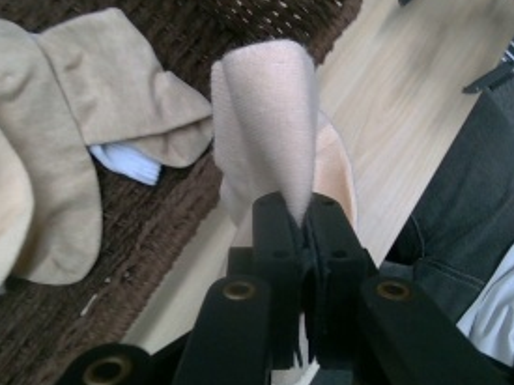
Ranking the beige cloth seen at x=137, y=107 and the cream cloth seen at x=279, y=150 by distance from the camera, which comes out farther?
Depth comparison of the beige cloth seen at x=137, y=107 and the cream cloth seen at x=279, y=150: the farther is the beige cloth.
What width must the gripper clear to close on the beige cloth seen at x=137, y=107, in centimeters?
The physical width of the beige cloth seen at x=137, y=107 comes out to 6.5 centimeters.
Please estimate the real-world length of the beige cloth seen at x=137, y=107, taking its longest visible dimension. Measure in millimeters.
Measured end to end, the beige cloth seen at x=137, y=107 is approximately 117 millimeters.
